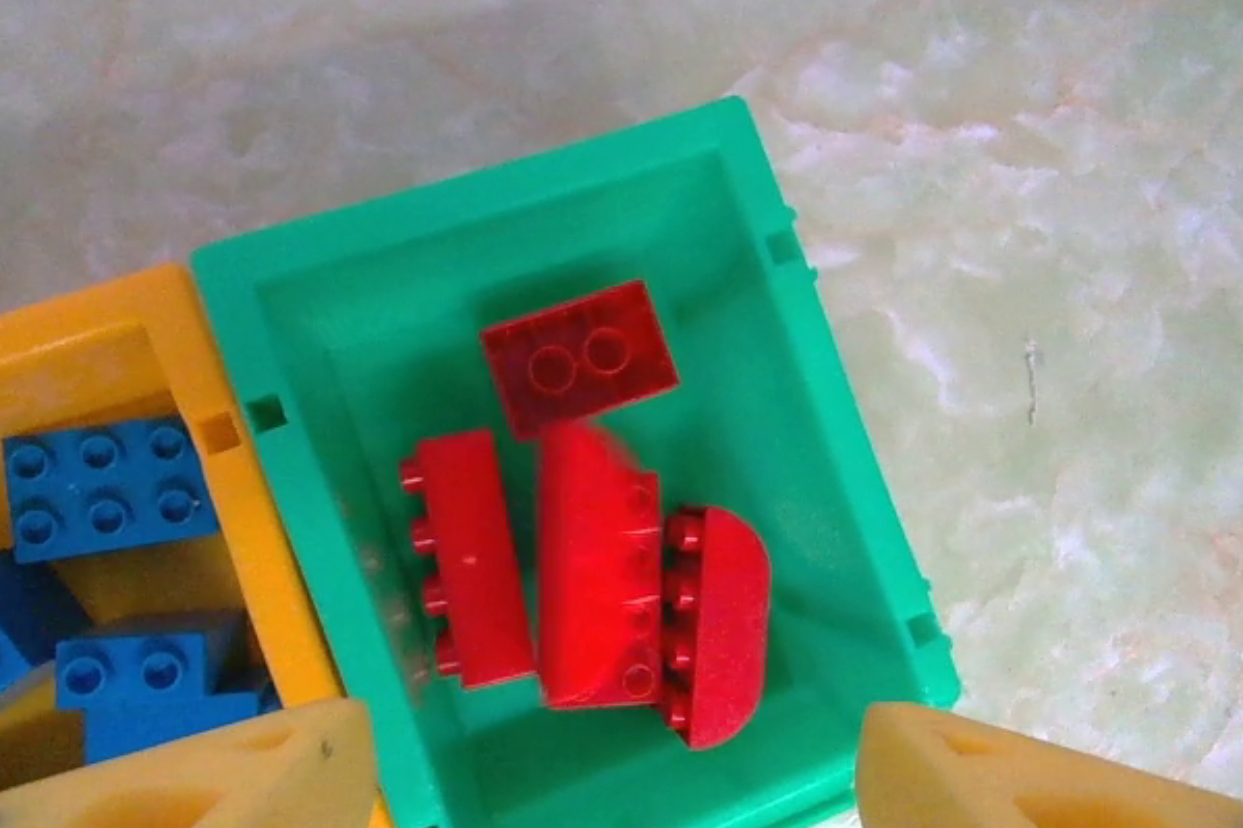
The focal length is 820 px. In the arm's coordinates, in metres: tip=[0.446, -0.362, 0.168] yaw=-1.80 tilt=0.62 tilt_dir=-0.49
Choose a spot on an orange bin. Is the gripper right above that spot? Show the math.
Orange bin: at (67, 353)
Where the gripper would land: (546, 602)
Gap right in the picture ~ -0.095 m
Gap up in the picture ~ 0.049 m
Picture right, in the arm's axes = (cos(yaw), sin(yaw)) = (cos(-1.80), sin(-1.80)) = (-0.227, -0.974)
Picture up, in the arm's axes = (-sin(yaw), cos(yaw)) = (0.974, -0.227)
Move = gap right * picture right + gap up * picture up = -0.095 * (-0.227, -0.974) + 0.049 * (0.974, -0.227) = (0.069, 0.081) m
Goal = tip + move = (0.446, -0.362) + (0.069, 0.081) = (0.515, -0.281) m
Length of the move = sqrt(0.069**2 + 0.081**2) = 0.106 m
Lined up (within 0.02 m)? 0.106 >= 0.02, so no
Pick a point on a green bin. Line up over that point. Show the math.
Green bin: at (853, 457)
Where the gripper would land: (546, 602)
Gap right in the picture ~ 0.065 m
Gap up in the picture ~ 0.033 m
Picture right, in the arm's axes = (cos(yaw), sin(yaw)) = (cos(-1.80), sin(-1.80)) = (-0.227, -0.974)
Picture up, in the arm's axes = (-sin(yaw), cos(yaw)) = (0.974, -0.227)
Move = gap right * picture right + gap up * picture up = 0.065 * (-0.227, -0.974) + 0.033 * (0.974, -0.227) = (0.017, -0.071) m
Goal = tip + move = (0.446, -0.362) + (0.017, -0.071) = (0.463, -0.433) m
Length of the move = sqrt(0.017**2 + (-0.071)**2) = 0.073 m
Lined up already (within 0.02 m)? 0.073 >= 0.02, so no
